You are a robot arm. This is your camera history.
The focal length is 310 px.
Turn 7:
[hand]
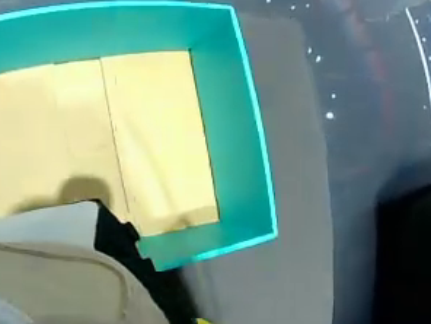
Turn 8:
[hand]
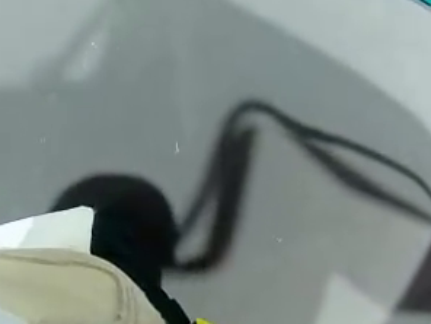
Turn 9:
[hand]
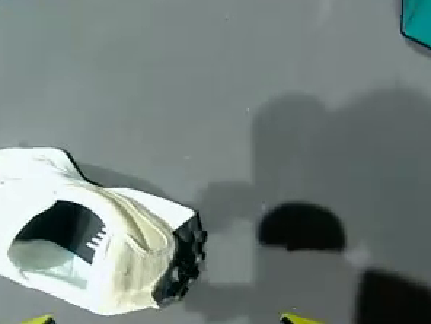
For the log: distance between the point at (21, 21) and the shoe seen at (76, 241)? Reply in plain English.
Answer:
Looks like 331 mm.
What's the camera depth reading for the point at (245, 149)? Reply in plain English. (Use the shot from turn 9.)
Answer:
Close to 257 mm.
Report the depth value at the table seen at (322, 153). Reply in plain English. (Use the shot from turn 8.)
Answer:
218 mm from the camera.
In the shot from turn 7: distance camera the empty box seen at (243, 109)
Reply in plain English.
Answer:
Maybe 385 mm.
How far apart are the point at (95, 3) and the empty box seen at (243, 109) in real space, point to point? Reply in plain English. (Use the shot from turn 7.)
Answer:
About 216 mm, straight-line.
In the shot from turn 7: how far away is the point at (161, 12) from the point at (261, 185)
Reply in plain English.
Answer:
Estimated: 243 mm.
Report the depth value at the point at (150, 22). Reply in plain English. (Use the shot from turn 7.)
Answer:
Estimated at 355 mm.
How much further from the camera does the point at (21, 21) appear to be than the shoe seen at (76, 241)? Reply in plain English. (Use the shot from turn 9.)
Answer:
Estimated 69 mm.
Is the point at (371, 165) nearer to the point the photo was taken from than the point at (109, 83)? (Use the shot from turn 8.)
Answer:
No.
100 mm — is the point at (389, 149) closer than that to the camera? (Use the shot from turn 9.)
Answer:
No.
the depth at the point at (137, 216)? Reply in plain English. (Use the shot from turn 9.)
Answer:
The depth is 201 mm.
